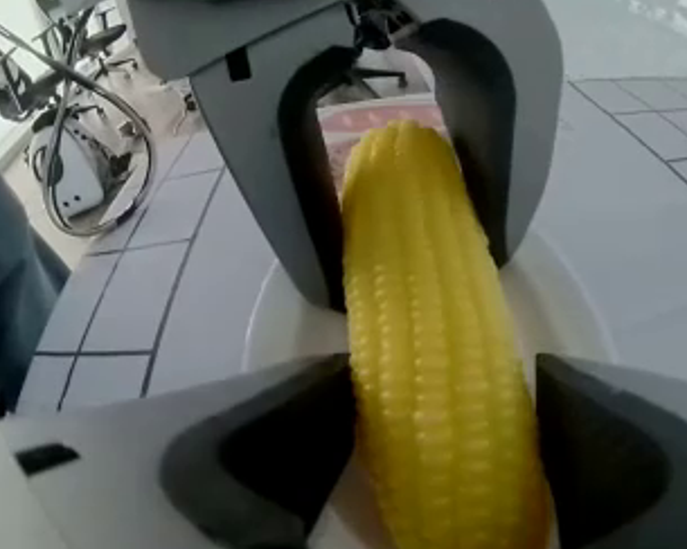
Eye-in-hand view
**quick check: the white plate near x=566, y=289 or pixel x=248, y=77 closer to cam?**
Pixel x=248, y=77 sits closer.

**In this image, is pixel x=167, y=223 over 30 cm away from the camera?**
No

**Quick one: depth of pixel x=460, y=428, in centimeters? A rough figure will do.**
Close to 7 cm.

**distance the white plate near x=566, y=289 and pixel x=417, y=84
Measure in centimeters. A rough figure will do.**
The distance is about 195 cm.

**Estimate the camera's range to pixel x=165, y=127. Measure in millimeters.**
About 1858 mm.

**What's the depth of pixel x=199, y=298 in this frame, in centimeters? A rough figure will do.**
16 cm from the camera.

